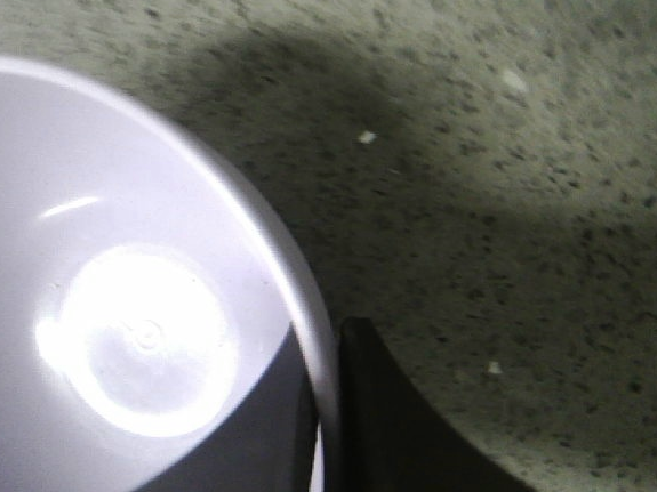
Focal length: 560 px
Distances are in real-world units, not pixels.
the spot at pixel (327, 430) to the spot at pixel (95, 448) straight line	10 centimeters.
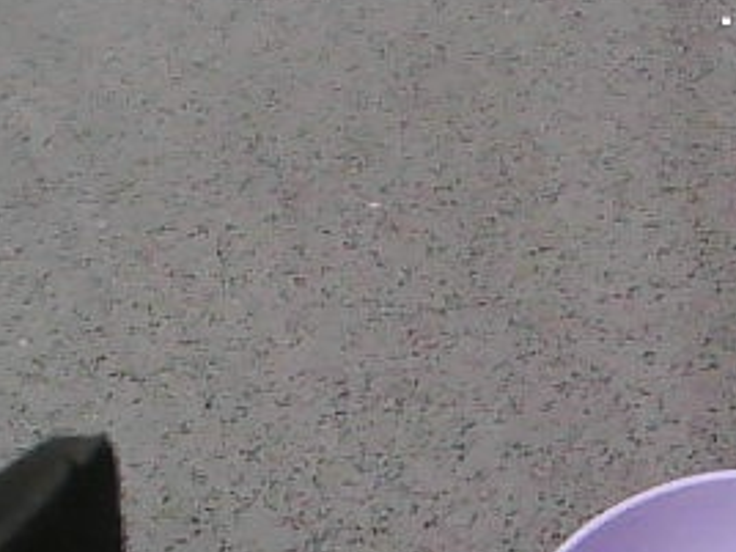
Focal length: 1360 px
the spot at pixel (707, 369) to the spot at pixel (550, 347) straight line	6 centimeters.
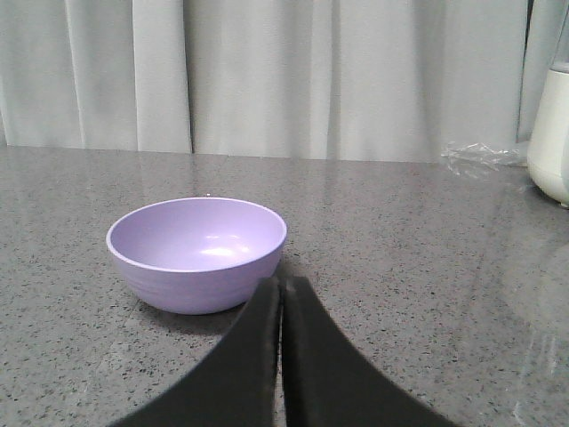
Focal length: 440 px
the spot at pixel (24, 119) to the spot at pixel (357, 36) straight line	58 centimeters.
